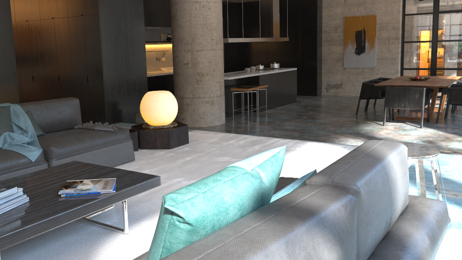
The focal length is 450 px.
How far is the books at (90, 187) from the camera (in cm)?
286.3
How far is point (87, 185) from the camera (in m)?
2.860
